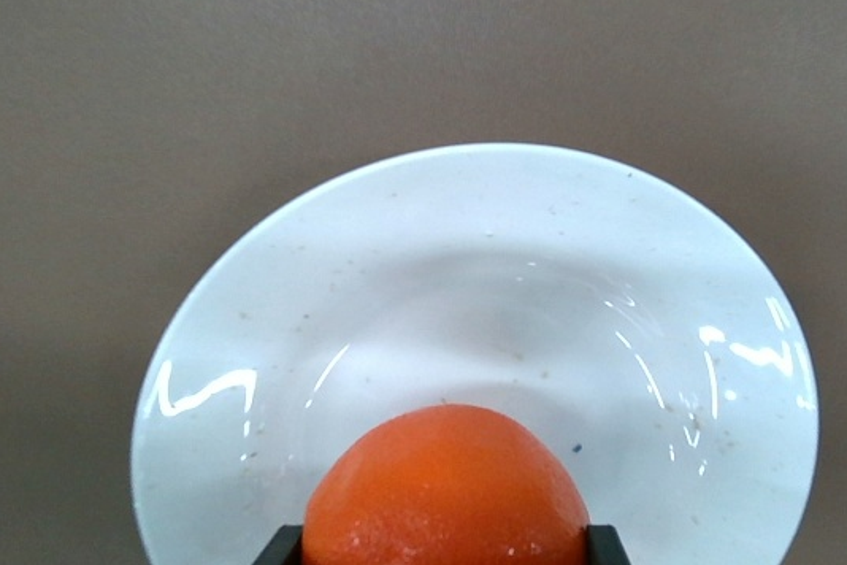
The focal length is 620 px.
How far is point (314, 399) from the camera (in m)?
0.21
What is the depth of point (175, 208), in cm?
20.0
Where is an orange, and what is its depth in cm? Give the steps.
Location: (443, 545)
Edge pixels: (303, 548), (584, 548)
Apparent span = 584 - 303 = 281 px
Physical span ≈ 6.5 cm
Distance = focal length × physical span / apparent span = 620 × 6.5 / 281 = 14.3 cm
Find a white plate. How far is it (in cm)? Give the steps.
Location: (546, 286)
Edge pixels: (153, 362), (815, 397)
Apparent span = √((815 - 153)² + (397 - 362)²) = 663 px
Physical span ≈ 20.9 cm
Distance = focal length × physical span / apparent span = 620 × 20.9 / 663 = 19.5 cm
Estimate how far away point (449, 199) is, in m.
0.18
